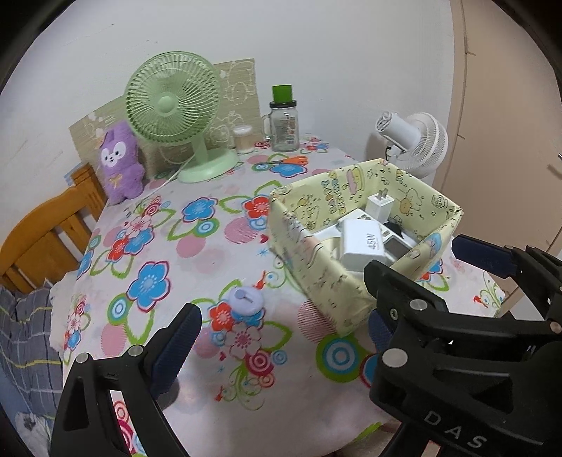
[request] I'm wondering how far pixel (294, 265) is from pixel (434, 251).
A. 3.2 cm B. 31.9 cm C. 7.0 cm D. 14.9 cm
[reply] D. 14.9 cm
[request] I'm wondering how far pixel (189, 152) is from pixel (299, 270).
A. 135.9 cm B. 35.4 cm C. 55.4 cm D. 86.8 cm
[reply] C. 55.4 cm
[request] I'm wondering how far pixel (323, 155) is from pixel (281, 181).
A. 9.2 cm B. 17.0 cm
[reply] B. 17.0 cm
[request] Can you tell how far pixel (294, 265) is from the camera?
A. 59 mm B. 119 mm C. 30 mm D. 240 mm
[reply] D. 240 mm
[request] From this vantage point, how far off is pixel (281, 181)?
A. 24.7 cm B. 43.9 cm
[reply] B. 43.9 cm
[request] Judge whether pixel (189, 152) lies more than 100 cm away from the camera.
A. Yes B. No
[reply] B. No
